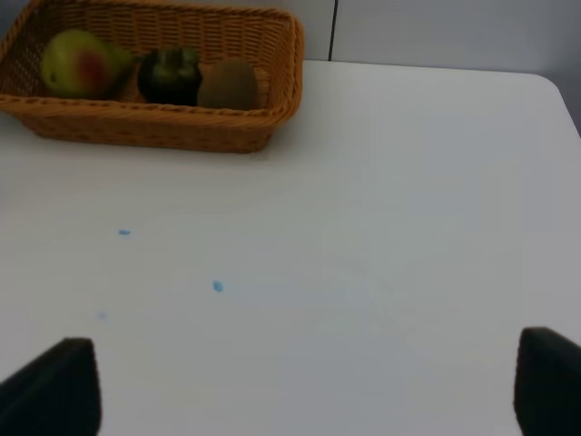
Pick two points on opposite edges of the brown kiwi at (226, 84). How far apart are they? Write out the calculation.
Actual size ≈ 5.8 cm
Edge pixels: (201, 84), (257, 84)
Size in the image = 257 - 201 = 56 px
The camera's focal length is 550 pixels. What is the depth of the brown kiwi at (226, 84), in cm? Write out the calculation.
Depth = focal length · actual size / size in the image = 550 · 5.8 / 56 = 57.0 cm
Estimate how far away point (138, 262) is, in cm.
48.6
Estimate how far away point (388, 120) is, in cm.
64.7
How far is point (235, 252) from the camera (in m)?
0.50
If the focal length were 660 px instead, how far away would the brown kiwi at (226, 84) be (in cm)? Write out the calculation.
Depth = focal length · actual size / size in the image = 660 · 5.8 / 56 = 68.4 cm
